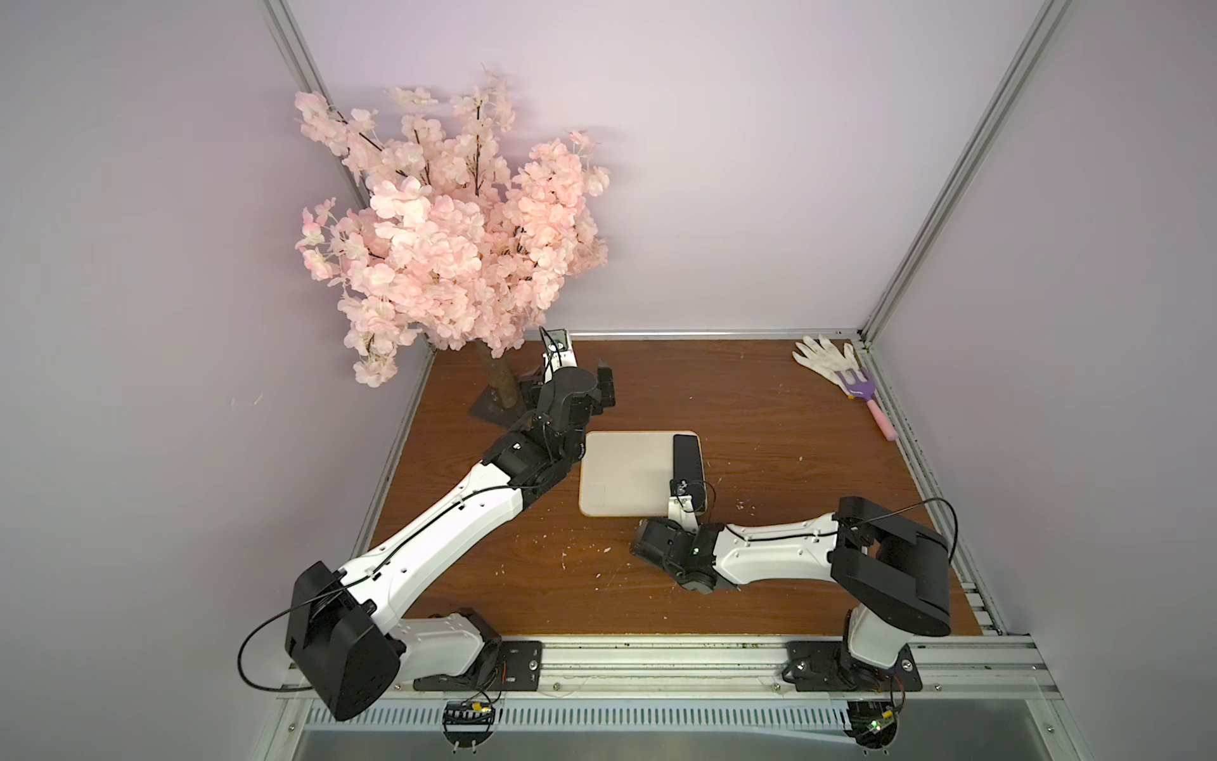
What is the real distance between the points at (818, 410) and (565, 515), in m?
0.629
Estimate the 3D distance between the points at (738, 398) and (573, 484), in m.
0.443
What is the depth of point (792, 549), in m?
0.520
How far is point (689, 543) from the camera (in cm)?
68.8
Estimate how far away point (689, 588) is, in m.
0.646
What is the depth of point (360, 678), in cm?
40.9
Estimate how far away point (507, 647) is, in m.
0.768
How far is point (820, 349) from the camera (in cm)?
120.3
